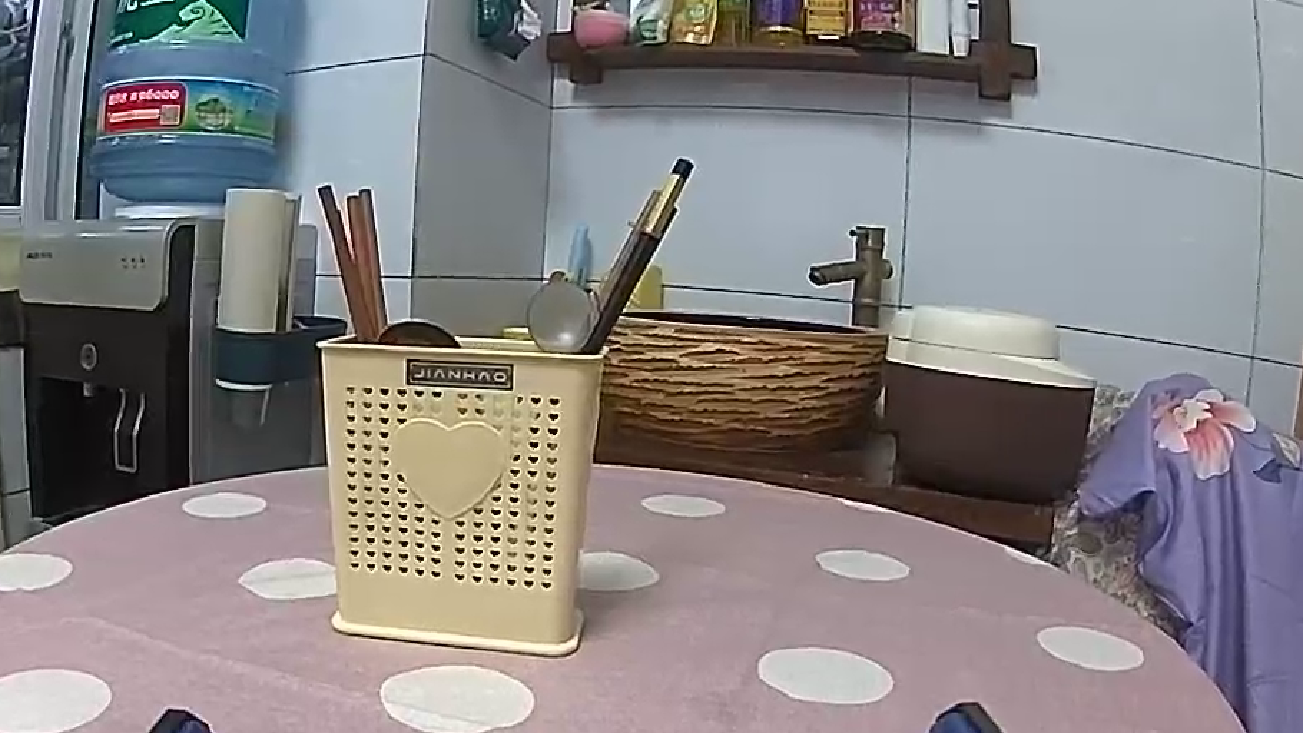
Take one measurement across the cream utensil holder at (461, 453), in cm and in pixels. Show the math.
Real span ≈ 13.3 cm
Opposite edges: (329, 482), (586, 502)
Span in pixels = √((586 - 329)² + (502 - 482)²) = 258 px
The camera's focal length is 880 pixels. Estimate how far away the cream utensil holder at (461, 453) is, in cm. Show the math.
Depth = focal length · real span / span in pixels = 880 · 13.3 / 258 = 45.4 cm
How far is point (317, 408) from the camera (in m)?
1.215
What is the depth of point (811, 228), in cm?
129.6
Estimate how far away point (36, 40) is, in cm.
100.3
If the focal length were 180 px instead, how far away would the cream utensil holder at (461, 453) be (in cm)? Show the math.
Depth = focal length · real span / span in pixels = 180 · 13.3 / 258 = 9.3 cm
